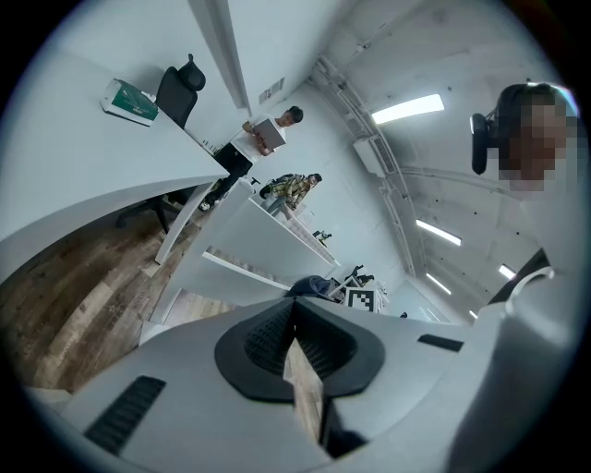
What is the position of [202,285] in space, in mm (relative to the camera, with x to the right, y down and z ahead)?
(-175, 101, 233)

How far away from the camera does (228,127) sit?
1.929 m

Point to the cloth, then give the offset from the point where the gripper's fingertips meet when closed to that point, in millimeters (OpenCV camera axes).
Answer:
(309, 286), offset (32, 75, 213)

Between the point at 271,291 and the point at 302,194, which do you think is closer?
the point at 271,291

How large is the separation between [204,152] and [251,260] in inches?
23.80

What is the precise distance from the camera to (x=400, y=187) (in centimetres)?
289.6

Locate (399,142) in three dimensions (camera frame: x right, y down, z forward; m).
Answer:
(2.131, -1.837, 2.099)

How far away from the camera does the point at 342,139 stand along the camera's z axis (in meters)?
2.737

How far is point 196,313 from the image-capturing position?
0.685 meters

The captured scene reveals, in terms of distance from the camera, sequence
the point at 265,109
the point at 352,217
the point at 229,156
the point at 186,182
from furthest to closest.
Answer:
the point at 352,217 → the point at 265,109 → the point at 229,156 → the point at 186,182

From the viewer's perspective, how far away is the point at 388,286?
504.0 cm

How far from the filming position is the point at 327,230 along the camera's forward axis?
359.7cm

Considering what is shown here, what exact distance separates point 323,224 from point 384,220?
212.4cm

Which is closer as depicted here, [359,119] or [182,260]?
[182,260]

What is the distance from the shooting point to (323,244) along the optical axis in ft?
7.113

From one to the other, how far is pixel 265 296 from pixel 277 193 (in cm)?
206.8

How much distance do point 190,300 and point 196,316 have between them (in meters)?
0.108

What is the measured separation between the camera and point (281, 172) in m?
2.799
